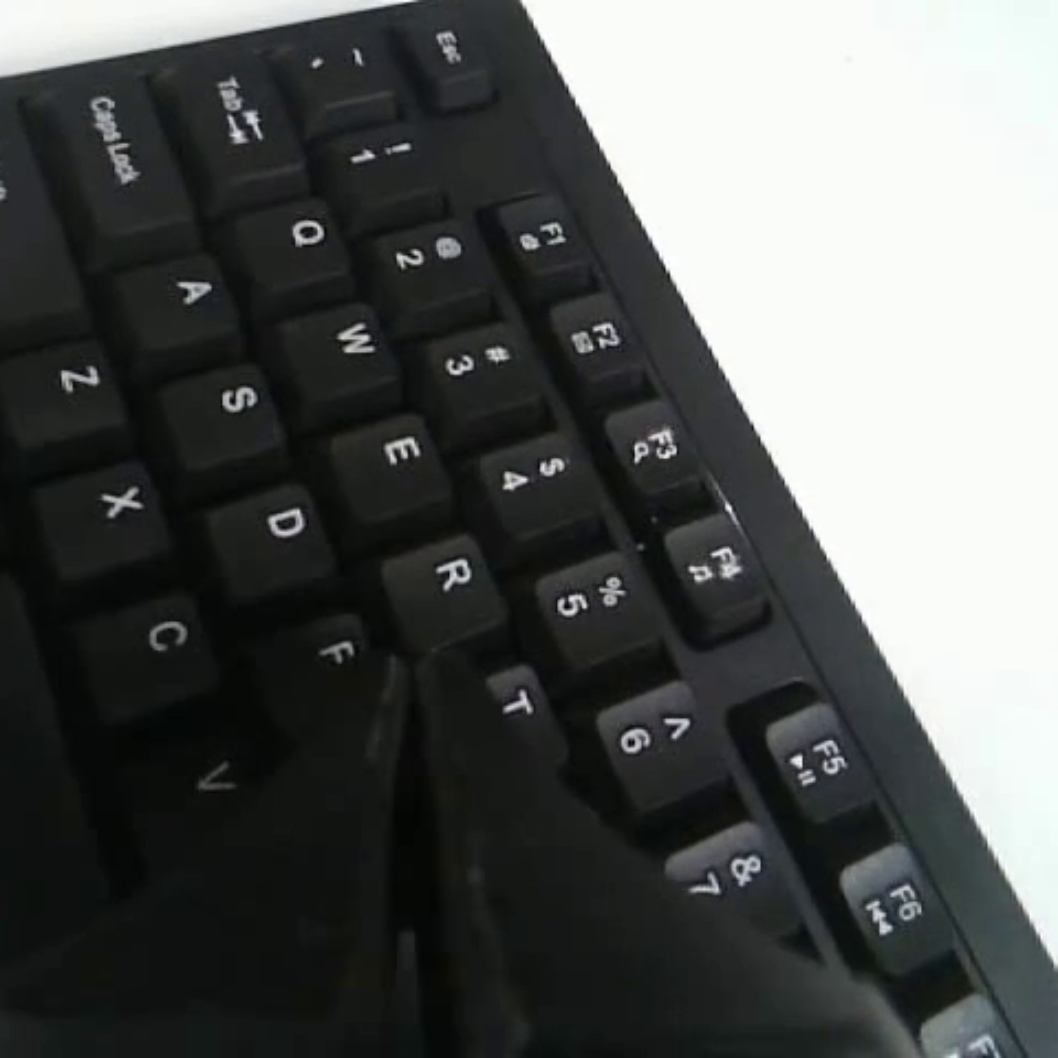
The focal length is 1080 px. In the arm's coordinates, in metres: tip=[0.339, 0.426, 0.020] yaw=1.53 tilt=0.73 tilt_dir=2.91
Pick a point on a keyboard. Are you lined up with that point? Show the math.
Keyboard: at (128, 384)
Going straight down, the gripper lands at: (386, 799)
Offset right in the picture: about -0.036 m
Offset up in the picture: about 0.054 m
Picture right, in the arm's axes = (cos(yaw), sin(yaw)) = (cos(1.53), sin(1.53)) = (0.041, 0.999)
Picture up, in the arm's axes = (-sin(yaw), cos(yaw)) = (-0.999, 0.041)
Move = offset right * picture right + offset up * picture up = -0.036 * (0.041, 0.999) + 0.054 * (-0.999, 0.041) = (-0.055, -0.034) m
Target = tip + move = (0.339, 0.426) + (-0.055, -0.034) = (0.284, 0.392) m
Length of the move = sqrt((-0.055)^2 + (-0.034)^2) = 0.065 m
Lined up (within 0.02 m)? 0.065 >= 0.02, so no
